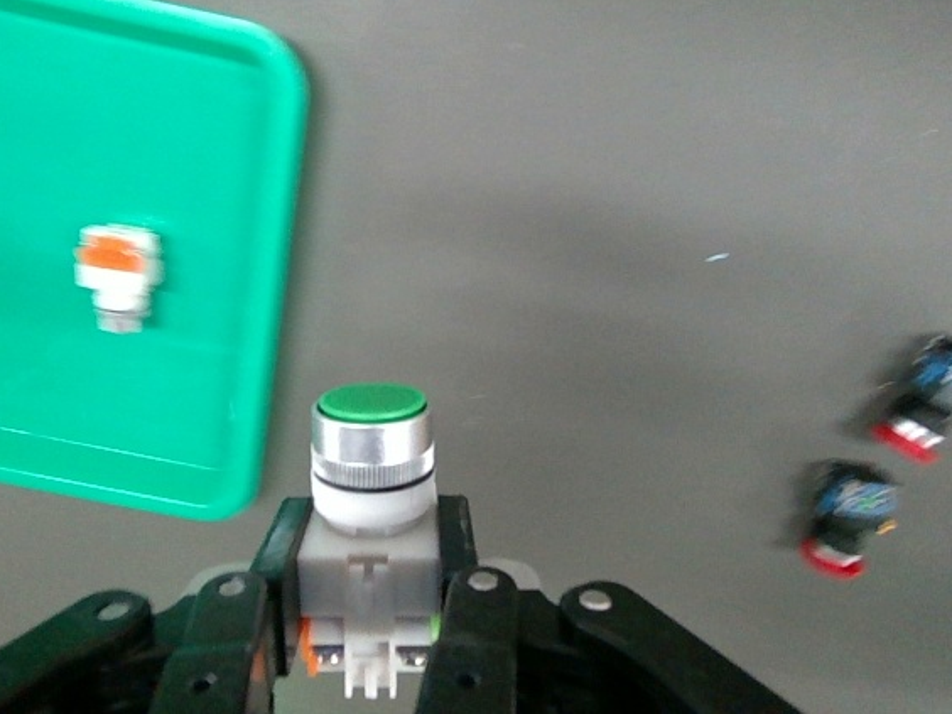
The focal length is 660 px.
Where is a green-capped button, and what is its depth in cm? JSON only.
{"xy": [372, 402], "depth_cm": 15.3}
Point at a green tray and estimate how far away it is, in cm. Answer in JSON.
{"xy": [46, 107], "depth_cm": 38.3}
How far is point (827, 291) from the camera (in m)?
0.41
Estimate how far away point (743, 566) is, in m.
0.49
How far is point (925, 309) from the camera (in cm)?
41.0
